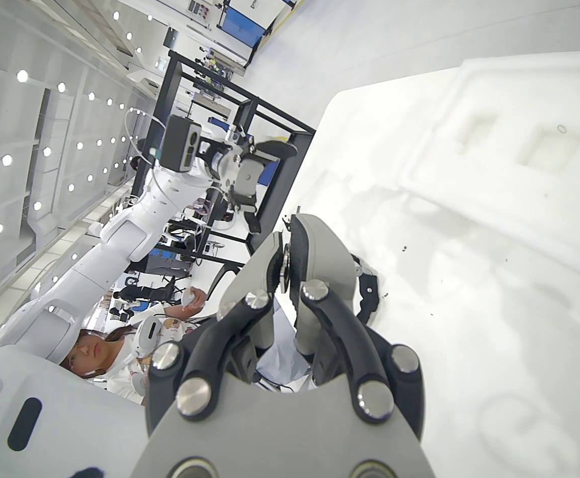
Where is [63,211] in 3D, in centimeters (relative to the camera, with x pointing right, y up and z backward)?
(-466.7, 56.5, -477.4)

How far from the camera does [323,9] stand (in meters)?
2.443

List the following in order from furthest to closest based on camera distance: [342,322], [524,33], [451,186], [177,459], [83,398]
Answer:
[524,33] > [83,398] > [451,186] > [342,322] > [177,459]

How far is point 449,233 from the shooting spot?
1.079 feet

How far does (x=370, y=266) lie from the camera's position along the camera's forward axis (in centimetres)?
43.7

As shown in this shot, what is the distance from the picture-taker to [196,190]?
495 millimetres

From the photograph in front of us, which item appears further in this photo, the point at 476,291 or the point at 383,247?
the point at 383,247

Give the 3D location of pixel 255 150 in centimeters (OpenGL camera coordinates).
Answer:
(-4.9, 12.2, -32.7)

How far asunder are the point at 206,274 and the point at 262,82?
10.259ft

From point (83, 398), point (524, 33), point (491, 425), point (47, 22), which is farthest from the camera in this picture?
point (47, 22)

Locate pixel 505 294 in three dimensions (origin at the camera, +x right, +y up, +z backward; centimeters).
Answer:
(24.3, -6.3, -25.7)

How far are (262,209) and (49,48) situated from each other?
4.460 m

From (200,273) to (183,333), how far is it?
9.688 feet

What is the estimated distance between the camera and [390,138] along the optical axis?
46.3cm

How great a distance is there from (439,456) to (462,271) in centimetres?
22.5

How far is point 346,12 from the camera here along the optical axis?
78.53 inches

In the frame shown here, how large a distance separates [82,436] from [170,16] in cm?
552.4

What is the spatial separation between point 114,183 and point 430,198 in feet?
22.219

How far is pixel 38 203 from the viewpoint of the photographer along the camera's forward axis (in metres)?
4.097

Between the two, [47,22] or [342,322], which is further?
[47,22]

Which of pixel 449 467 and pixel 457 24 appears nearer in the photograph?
pixel 449 467

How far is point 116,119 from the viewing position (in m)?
5.150

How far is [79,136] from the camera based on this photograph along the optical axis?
4.413m
